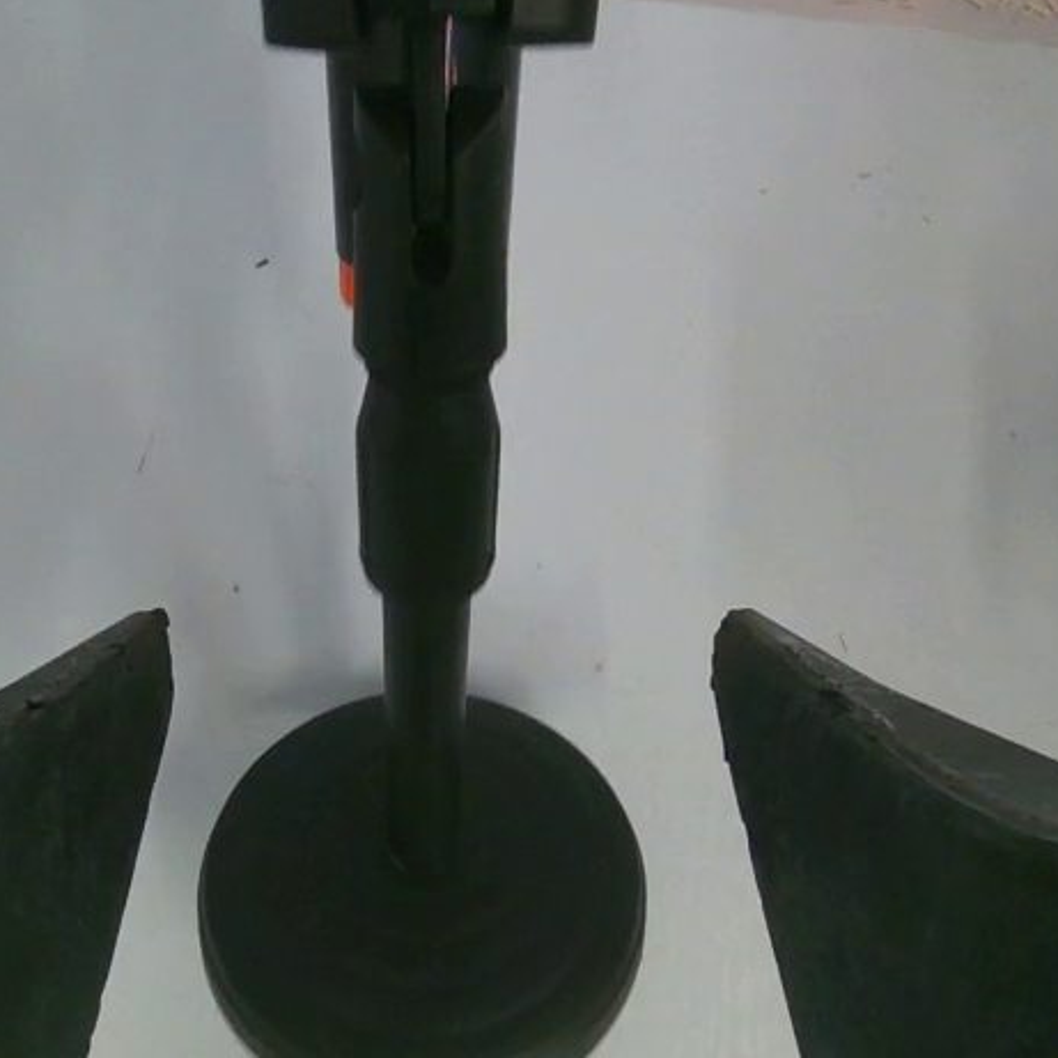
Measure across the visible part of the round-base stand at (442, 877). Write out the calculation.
Real span ≈ 10.8 cm
Edge pixels: (203, 877), (643, 877)
Apparent span = 643 − 203 = 440 px
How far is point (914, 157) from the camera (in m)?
0.328
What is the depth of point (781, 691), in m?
0.118
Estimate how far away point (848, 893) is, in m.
0.099
